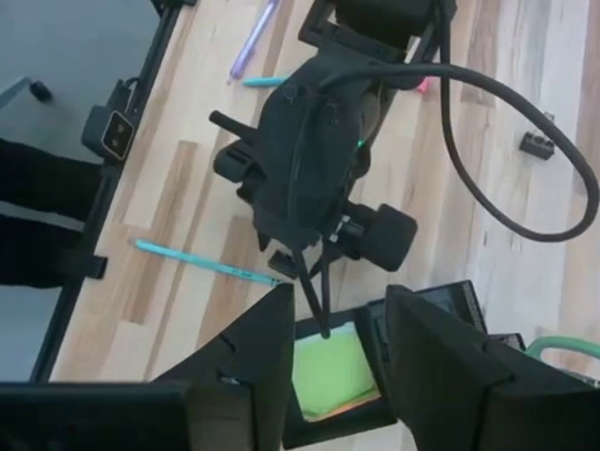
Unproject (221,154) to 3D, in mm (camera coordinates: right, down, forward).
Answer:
(-69, -62, 363)

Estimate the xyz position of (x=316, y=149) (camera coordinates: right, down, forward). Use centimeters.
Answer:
(0.9, -4.3, 23.7)

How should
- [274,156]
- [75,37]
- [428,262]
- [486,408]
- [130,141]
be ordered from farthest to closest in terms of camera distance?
[75,37] → [130,141] → [428,262] → [274,156] → [486,408]

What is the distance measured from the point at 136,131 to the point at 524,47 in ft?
1.55

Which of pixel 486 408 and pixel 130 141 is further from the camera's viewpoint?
pixel 130 141

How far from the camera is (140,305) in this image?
44.0 cm

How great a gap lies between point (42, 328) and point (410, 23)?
139.9cm

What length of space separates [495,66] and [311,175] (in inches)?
14.26

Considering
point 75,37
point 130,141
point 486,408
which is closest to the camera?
point 486,408

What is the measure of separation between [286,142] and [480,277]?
288 millimetres

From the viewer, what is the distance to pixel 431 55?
0.26 meters

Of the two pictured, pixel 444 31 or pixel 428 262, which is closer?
pixel 444 31

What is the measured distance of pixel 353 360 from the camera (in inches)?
15.91

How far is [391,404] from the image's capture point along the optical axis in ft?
1.22

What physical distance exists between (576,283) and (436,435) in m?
0.43

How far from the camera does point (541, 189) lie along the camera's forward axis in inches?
17.50

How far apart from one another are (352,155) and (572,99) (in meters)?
0.38

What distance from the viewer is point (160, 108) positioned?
0.50 metres

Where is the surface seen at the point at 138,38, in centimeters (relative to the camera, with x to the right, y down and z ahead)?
(-58.6, -67.8, 149.9)

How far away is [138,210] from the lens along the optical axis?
1.532ft

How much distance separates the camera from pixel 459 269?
430 millimetres

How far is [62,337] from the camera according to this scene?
43.7cm

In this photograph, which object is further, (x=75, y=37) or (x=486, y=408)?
(x=75, y=37)
